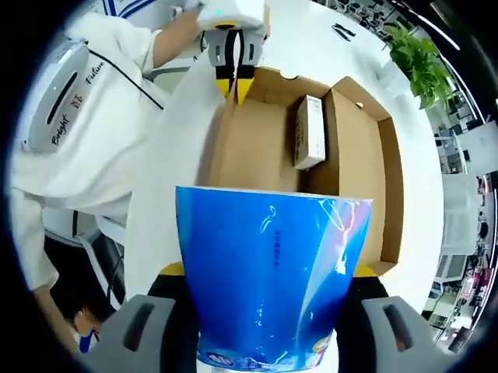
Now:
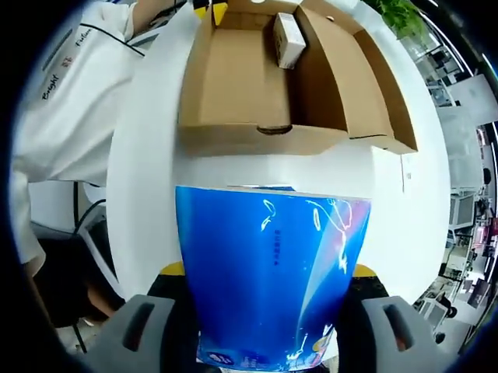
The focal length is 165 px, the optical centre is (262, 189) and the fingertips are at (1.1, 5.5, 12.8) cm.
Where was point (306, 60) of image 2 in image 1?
[321, 173]
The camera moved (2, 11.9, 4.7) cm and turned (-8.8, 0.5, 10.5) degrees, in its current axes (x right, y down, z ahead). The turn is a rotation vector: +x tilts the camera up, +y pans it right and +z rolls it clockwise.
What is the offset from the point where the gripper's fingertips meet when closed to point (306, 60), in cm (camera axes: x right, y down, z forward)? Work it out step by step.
In image 1: (321, 173)
Lens distortion: too large to triangulate
Depth ≈ 18.0 cm
Right of the camera ≈ 6.5 cm
Down from the camera ≈ -19.1 cm
Offset = (right, down, depth) − fingertips = (6.5, -19.1, 18.0) − (1.1, 5.5, 12.8) = (5.4, -24.6, 5.2) cm
If I closed now, would that point be between the fingertips? no
